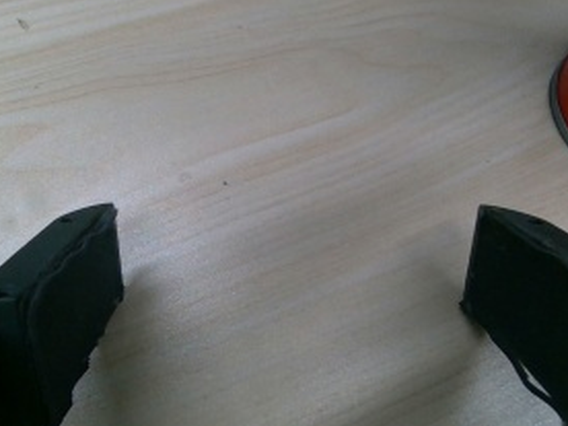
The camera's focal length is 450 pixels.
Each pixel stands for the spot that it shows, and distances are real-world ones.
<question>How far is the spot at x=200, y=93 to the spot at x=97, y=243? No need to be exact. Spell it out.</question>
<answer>three inches</answer>
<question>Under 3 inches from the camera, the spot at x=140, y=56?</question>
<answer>no</answer>
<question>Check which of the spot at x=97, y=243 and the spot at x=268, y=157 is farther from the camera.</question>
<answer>the spot at x=268, y=157</answer>
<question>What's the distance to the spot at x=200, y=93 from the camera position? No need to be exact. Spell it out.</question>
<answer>five inches</answer>
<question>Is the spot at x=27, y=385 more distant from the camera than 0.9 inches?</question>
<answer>yes</answer>
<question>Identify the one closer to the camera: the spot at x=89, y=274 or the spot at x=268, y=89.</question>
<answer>the spot at x=89, y=274</answer>
